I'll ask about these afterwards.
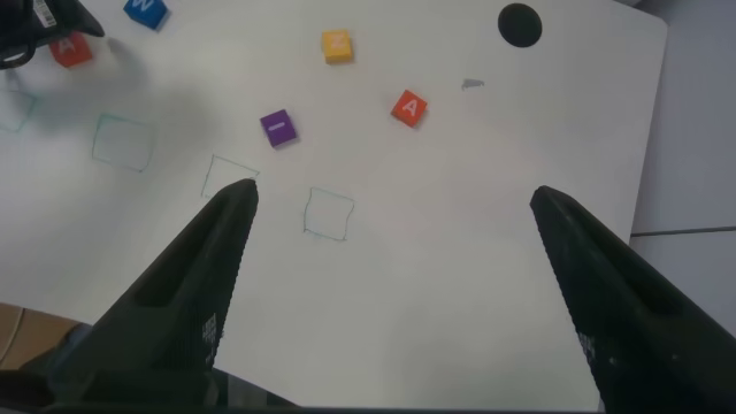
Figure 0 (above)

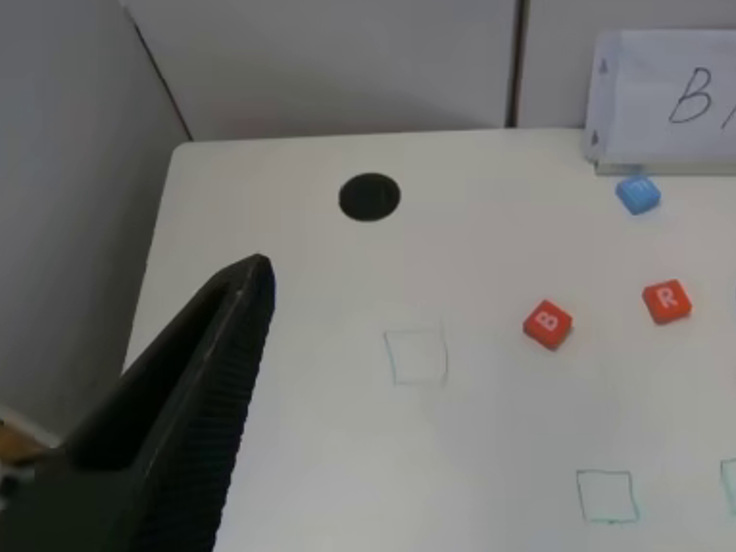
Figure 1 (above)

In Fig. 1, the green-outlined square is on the right.
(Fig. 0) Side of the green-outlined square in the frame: left.
